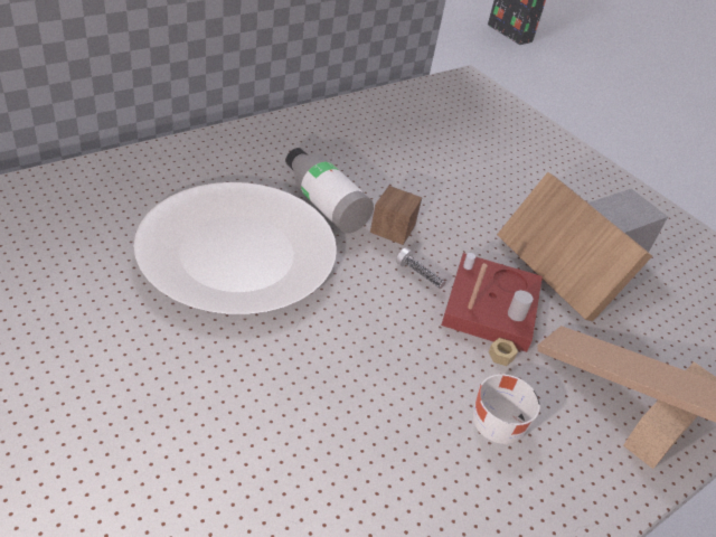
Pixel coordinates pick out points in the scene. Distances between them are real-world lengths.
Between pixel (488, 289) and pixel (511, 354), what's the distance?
Roughly 9 centimetres
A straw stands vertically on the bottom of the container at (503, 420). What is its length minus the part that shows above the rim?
Roughly 3 centimetres
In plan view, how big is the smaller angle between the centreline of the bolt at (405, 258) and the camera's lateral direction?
Roughly 45°
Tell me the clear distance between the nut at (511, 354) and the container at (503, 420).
Roughly 5 centimetres
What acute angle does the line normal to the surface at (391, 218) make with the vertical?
Roughly 90°
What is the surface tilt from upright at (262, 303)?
Roughly 70°
